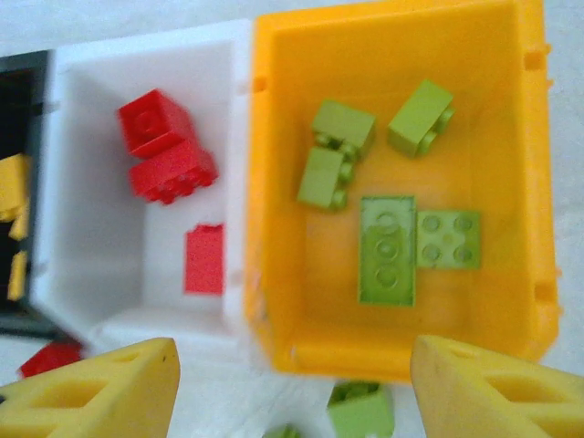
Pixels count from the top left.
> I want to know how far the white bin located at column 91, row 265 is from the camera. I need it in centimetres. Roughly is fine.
22
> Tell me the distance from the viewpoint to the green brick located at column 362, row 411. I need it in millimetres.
188
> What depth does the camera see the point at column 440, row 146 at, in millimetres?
214
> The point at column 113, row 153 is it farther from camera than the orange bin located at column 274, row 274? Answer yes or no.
yes
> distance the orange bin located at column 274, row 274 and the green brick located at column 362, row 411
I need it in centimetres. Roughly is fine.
9
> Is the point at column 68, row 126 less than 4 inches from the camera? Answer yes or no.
no
